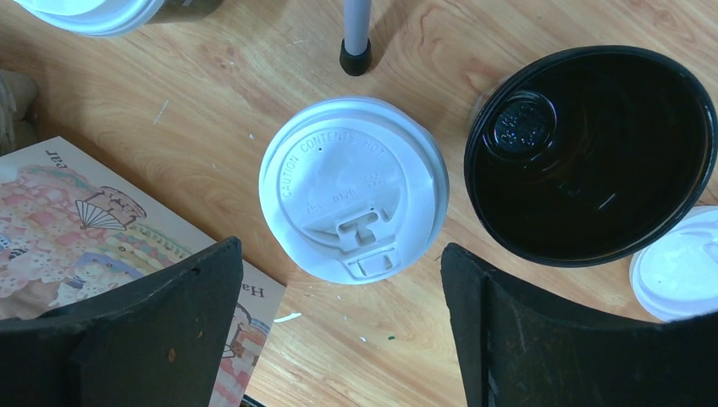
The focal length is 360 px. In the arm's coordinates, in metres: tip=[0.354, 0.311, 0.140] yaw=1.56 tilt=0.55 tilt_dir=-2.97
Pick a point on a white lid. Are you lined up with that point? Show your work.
White lid: pixel (355, 177)
Where the gripper would land: (348, 225)
Error right in the picture ≈ 0.004 m
Error up in the picture ≈ 0.023 m
Picture right, in the arm's axes = (cos(yaw), sin(yaw)) = (cos(1.56), sin(1.56)) = (0.011, 1.000)
Picture up, in the arm's axes = (-sin(yaw), cos(yaw)) = (-1.000, 0.011)
Move = error right · picture right + error up · picture up = 0.004 · (0.011, 1.000) + 0.023 · (-1.000, 0.011) = (-0.023, 0.004) m
Target = tip + move = (0.354, 0.311) + (-0.023, 0.004) = (0.331, 0.315) m
Length of the move = √((-0.023)² + 0.004²) = 0.023 m
Lined up (within 0.02 m)? 0.023 ≥ 0.02, so no
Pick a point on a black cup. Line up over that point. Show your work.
Black cup: pixel (589, 160)
Where the gripper would land: (348, 225)
Error right in the picture ≈ 0.126 m
Error up in the picture ≈ 0.019 m
Picture right, in the arm's axes = (cos(yaw), sin(yaw)) = (cos(1.56), sin(1.56)) = (0.011, 1.000)
Picture up, in the arm's axes = (-sin(yaw), cos(yaw)) = (-1.000, 0.011)
Move = error right · picture right + error up · picture up = 0.126 · (0.011, 1.000) + 0.019 · (-1.000, 0.011) = (-0.018, 0.126) m
Target = tip + move = (0.354, 0.311) + (-0.018, 0.126) = (0.336, 0.437) m
Length of the move = √((-0.018)² + 0.126²) = 0.127 m
Lined up before moving (within 0.02 m)? 0.127 ≥ 0.02, so no
